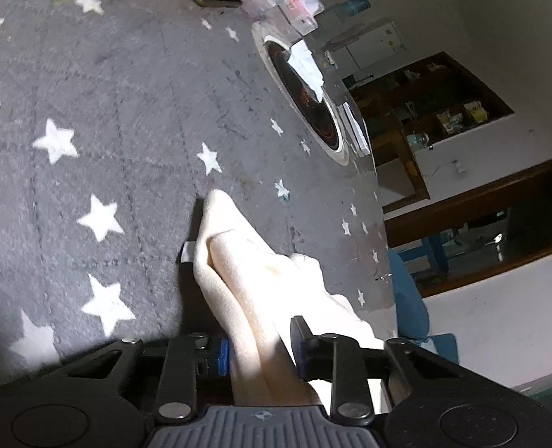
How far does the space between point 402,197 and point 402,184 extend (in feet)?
0.58

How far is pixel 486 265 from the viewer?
331.2 cm

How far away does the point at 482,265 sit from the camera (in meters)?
3.35

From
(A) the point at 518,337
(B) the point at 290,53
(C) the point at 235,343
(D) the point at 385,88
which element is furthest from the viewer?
(D) the point at 385,88

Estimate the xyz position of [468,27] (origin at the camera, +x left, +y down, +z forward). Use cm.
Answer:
(-311.5, -325.5, 345.0)

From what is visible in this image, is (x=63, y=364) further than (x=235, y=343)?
No

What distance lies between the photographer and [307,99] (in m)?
0.53

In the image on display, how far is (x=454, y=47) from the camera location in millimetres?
3815

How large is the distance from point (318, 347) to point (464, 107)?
3886mm

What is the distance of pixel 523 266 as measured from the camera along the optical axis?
62.78 inches

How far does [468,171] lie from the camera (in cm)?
240.5

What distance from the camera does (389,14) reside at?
366.8 cm

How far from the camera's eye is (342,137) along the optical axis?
2.088ft

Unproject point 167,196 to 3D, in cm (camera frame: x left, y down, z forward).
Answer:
(6.1, -1.6, 16.5)

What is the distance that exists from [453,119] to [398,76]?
1.64 meters

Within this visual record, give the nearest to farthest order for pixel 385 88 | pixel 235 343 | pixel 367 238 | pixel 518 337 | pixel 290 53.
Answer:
pixel 235 343 → pixel 367 238 → pixel 290 53 → pixel 518 337 → pixel 385 88

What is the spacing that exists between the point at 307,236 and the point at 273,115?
0.15m

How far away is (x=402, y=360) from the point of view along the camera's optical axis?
0.258 feet

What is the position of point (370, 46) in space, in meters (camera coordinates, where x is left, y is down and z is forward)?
(-1.397, -2.635, 3.826)

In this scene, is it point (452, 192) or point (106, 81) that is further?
point (452, 192)

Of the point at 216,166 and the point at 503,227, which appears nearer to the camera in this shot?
the point at 216,166

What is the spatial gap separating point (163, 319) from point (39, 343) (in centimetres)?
6.3

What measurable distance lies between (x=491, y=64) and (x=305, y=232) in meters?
4.65
